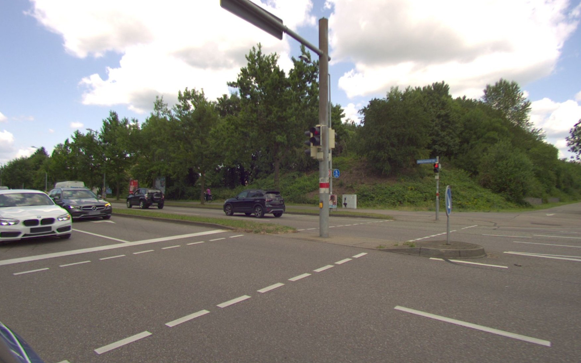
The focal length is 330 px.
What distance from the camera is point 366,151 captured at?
32.0 m

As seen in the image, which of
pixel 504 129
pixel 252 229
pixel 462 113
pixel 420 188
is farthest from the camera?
pixel 462 113

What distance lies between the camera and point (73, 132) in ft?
142

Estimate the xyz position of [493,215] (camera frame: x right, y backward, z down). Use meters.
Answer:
(12.93, -21.36, 2.14)

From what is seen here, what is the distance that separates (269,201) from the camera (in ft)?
57.7

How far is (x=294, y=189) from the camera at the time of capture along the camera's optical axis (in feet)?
114

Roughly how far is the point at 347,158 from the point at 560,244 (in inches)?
1213

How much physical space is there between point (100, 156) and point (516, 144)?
54812 millimetres

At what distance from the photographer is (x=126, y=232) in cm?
1055

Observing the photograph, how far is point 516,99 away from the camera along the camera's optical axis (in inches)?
1781

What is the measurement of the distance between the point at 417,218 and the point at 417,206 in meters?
8.09

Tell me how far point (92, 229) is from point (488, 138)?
151 feet

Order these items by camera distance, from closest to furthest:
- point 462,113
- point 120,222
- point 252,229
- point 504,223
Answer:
point 252,229 → point 120,222 → point 504,223 → point 462,113

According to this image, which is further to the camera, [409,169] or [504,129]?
[504,129]

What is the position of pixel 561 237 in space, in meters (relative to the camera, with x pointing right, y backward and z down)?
(9.06, -11.27, 1.83)

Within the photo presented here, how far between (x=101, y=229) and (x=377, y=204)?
22490 millimetres

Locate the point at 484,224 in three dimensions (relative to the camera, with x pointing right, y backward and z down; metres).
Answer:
(10.00, -17.28, 2.15)

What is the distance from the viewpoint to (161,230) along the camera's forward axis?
1068 cm

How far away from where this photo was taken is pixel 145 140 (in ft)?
126

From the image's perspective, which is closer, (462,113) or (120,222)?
(120,222)

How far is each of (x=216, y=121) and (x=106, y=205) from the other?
59.8 ft

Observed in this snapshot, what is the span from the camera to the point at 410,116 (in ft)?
109

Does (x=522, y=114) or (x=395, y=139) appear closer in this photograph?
(x=395, y=139)
